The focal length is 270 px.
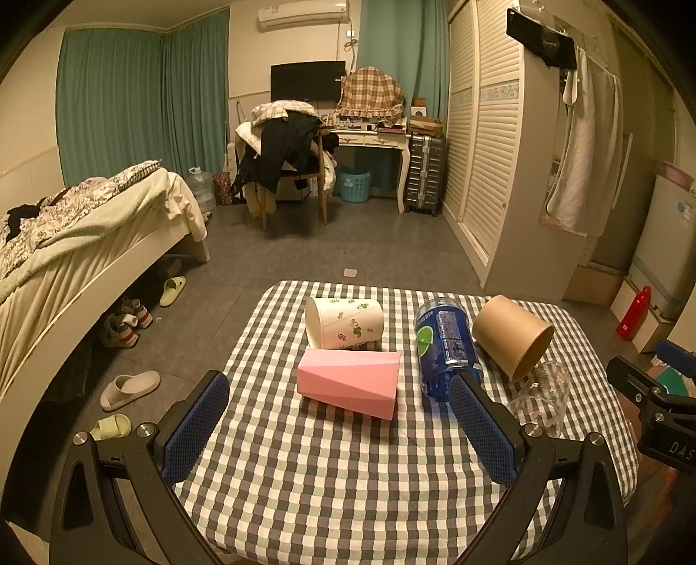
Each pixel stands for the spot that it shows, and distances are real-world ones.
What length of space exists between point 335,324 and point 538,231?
1.301 meters

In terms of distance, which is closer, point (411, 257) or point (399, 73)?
point (411, 257)

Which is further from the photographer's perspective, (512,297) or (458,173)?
(458,173)

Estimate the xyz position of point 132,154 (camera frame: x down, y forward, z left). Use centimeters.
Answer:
(-155.4, 193.6, 222.4)

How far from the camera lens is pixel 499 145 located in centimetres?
110.4

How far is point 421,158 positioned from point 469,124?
53.0 cm

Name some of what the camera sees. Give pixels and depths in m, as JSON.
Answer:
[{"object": "brown paper cup", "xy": [513, 334], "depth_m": 0.253}, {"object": "blue bottle", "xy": [444, 343], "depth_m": 0.251}, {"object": "checked bench", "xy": [305, 478], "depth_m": 0.197}, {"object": "pink faceted cup", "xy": [350, 382], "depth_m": 0.228}, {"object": "white floral paper cup", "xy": [346, 324], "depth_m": 0.289}]

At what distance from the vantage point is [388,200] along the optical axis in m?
2.497

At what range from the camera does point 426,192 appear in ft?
6.805

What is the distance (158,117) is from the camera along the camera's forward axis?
212.7cm

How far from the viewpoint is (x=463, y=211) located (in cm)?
177.5

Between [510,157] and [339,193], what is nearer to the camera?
[510,157]

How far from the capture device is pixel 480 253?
55.16 inches

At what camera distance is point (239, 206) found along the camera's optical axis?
7.820 feet

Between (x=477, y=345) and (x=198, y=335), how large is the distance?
3.439 feet

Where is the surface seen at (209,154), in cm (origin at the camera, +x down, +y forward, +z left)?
(-170.4, 259.1, 153.4)

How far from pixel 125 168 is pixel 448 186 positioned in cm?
324.9

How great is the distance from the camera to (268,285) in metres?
1.312
